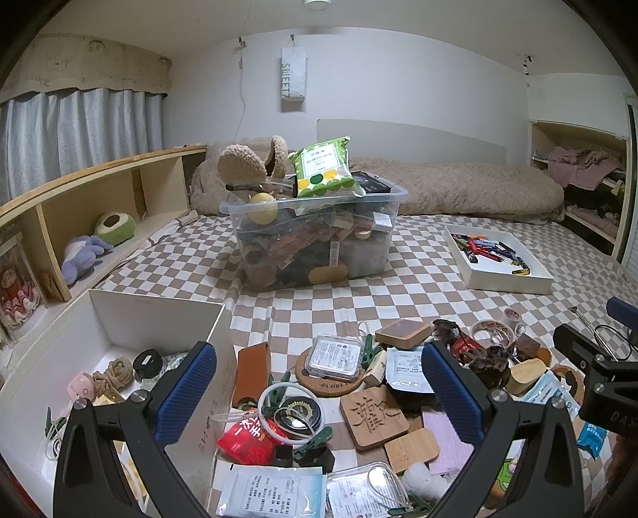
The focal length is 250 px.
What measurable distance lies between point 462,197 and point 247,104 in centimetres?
112.6

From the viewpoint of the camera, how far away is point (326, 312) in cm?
44.7

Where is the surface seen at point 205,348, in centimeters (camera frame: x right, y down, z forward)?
(-5.0, 3.4, 9.8)

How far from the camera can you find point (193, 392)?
0.083 metres

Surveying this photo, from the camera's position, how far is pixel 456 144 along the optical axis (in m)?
1.049

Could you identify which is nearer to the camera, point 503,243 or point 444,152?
point 503,243

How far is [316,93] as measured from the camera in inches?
38.48

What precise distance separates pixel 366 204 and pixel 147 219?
95.3cm

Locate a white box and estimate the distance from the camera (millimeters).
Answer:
(120, 319), 284 millimeters

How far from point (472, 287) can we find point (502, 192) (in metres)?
0.717

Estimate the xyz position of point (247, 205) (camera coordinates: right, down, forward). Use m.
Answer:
(-0.123, -0.122, 0.413)

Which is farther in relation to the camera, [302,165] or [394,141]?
[394,141]

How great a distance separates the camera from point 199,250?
0.658 m

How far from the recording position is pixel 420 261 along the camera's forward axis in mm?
597

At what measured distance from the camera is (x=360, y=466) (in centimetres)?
19.7

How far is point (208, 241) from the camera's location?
0.712 metres

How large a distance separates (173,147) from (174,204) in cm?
48.5

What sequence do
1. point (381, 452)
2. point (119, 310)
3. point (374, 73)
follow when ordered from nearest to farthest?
1. point (381, 452)
2. point (119, 310)
3. point (374, 73)
